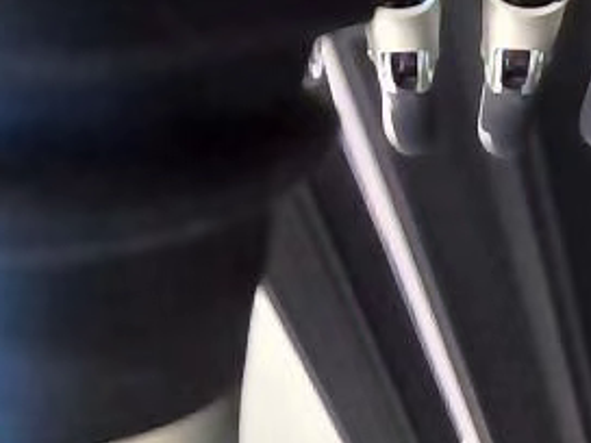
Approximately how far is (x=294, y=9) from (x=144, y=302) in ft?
0.092

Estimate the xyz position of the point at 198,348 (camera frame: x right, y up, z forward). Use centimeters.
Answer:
(-0.9, -1.2, 6.5)

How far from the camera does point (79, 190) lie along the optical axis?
0.172 ft

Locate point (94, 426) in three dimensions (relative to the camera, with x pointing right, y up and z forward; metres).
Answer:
(-0.018, -0.019, 0.064)

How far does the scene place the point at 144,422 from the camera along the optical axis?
2.59 inches

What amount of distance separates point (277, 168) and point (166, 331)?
0.018m

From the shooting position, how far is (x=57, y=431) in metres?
0.064

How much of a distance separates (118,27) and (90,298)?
0.022 meters

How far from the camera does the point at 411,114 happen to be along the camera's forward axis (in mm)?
189

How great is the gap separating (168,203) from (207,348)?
0.71 inches

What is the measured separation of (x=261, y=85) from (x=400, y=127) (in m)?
0.142

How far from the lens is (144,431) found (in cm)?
6.6

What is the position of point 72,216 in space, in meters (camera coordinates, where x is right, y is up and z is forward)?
(-0.016, 0.000, 0.053)

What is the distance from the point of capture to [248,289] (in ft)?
0.226

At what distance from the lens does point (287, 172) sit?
0.205 ft

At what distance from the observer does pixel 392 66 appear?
0.169 metres

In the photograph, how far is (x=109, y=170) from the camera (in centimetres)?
5.3

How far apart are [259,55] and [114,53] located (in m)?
0.012
